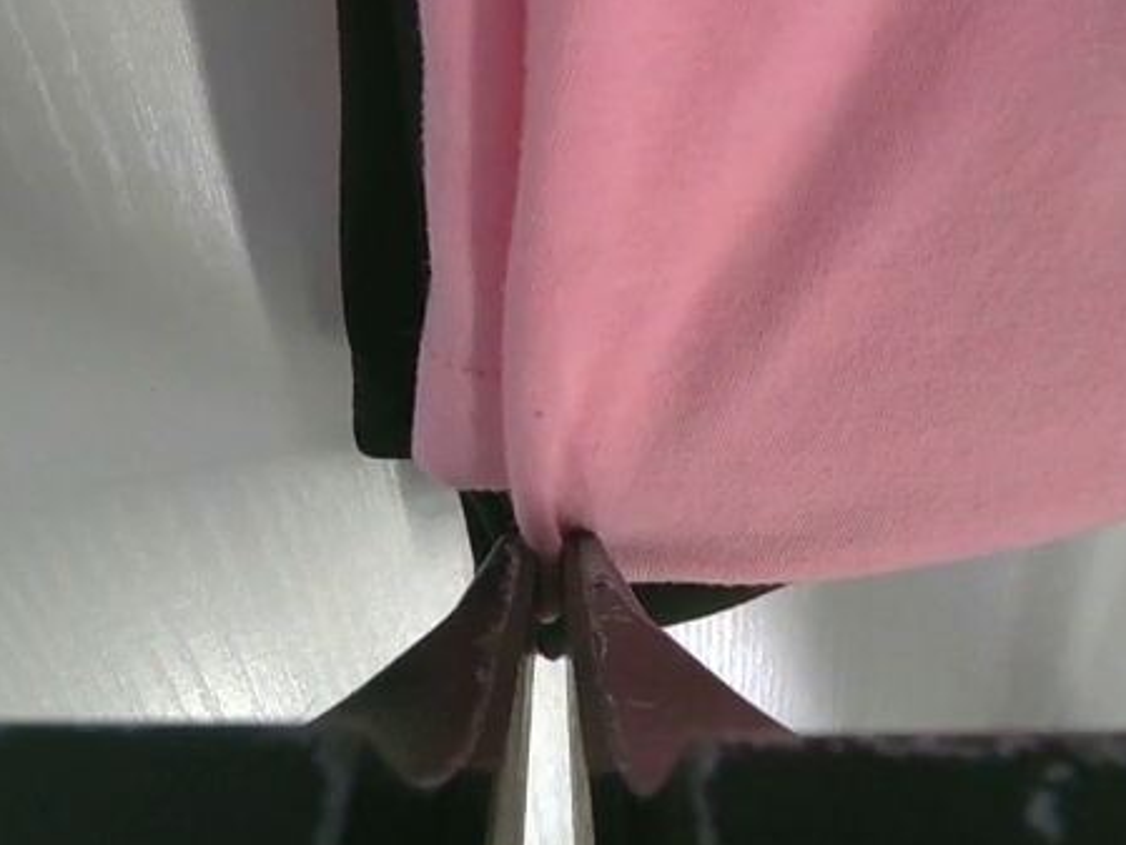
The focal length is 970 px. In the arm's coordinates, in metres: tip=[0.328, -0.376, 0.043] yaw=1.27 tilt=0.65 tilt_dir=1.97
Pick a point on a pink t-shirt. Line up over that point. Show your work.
Pink t-shirt: pixel (878, 206)
Spot straight below the gripper: (501, 500)
Gap right in the picture: about 0.065 m
Gap up in the picture: about 0.043 m
Picture right, in the arm's axes = (cos(yaw), sin(yaw)) = (cos(1.27), sin(1.27)) = (0.296, 0.955)
Picture up, in the arm's axes = (-sin(yaw), cos(yaw)) = (-0.955, 0.296)
Move = gap right * picture right + gap up * picture up = 0.065 * (0.296, 0.955) + 0.043 * (-0.955, 0.296) = (-0.022, 0.075) m
Goal = tip + move = (0.328, -0.376) + (-0.022, 0.075) = (0.306, -0.301) m
Distance to move = sqrt((-0.022)^2 + 0.075^2) = 0.078 m
Lined up before the move (within 0.02 m)? 0.078 >= 0.02, so no
